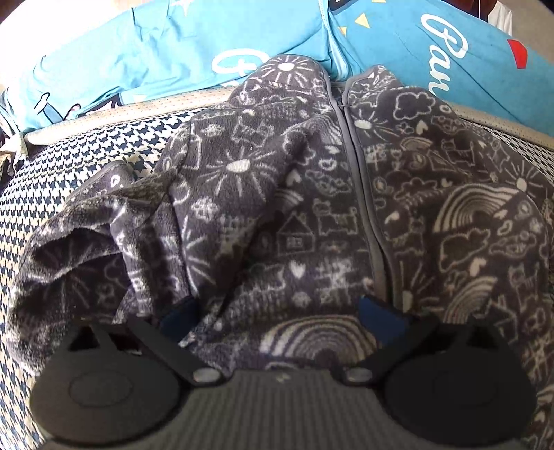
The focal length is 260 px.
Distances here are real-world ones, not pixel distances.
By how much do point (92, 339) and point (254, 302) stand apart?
0.089 metres

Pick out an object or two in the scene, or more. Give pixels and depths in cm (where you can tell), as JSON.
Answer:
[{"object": "houndstooth cover", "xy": [69, 166], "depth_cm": 25.5}, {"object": "dark grey fleece jacket", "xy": [312, 208]}]

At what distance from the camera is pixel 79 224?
0.111m

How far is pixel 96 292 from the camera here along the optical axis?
12.9cm

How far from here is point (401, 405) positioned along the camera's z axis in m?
0.045

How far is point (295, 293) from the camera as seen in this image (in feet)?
0.467

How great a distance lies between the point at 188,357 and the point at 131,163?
248mm

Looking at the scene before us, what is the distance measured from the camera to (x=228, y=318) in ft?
0.449

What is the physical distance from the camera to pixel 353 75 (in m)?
0.260

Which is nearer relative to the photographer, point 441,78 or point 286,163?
point 286,163

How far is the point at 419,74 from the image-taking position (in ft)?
0.882

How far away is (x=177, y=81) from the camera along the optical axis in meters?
0.287

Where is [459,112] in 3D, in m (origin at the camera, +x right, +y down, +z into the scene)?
(0.254, -0.179, 0.272)

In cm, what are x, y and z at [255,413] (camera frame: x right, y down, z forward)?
(-0.6, 3.8, 4.6)

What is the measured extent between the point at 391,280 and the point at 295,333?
62mm

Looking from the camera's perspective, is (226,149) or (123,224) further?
(226,149)

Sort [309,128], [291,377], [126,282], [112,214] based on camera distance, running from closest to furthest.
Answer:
[291,377], [112,214], [126,282], [309,128]

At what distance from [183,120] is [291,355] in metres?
0.276
